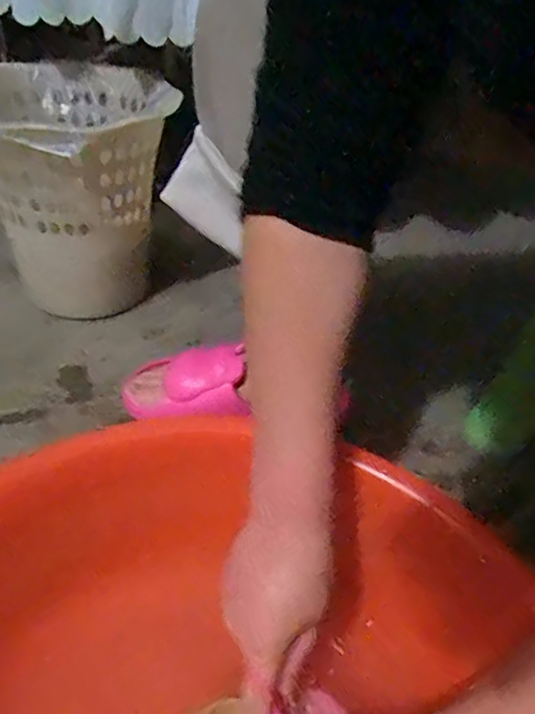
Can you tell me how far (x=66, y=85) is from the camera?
0.772 metres

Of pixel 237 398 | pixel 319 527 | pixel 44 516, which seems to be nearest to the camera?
pixel 319 527

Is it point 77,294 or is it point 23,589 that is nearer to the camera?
point 23,589

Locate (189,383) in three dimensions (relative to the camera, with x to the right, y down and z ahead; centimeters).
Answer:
(-8.8, 3.0, 63.1)

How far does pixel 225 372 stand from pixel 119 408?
151 mm

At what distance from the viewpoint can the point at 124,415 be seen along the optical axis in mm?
680

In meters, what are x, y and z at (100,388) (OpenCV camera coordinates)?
(-0.207, 0.040, 0.693)

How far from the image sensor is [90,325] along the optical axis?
76.0 cm

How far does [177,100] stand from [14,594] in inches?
21.92

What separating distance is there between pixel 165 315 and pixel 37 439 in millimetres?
245

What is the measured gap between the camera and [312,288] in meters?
0.391

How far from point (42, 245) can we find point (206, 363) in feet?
0.863

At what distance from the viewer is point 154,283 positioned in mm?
832

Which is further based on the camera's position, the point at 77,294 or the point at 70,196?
the point at 77,294

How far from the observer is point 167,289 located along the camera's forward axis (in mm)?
839

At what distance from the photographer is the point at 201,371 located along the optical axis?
640 millimetres

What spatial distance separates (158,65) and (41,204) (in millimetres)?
275

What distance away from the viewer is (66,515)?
43.4 centimetres

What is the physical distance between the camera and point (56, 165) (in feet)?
2.012

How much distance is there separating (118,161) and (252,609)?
51.2 centimetres

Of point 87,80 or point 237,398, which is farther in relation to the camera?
point 87,80

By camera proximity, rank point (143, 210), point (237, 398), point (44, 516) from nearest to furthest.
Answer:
point (44, 516), point (237, 398), point (143, 210)

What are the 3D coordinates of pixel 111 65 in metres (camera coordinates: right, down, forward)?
(-0.210, -0.390, 0.767)
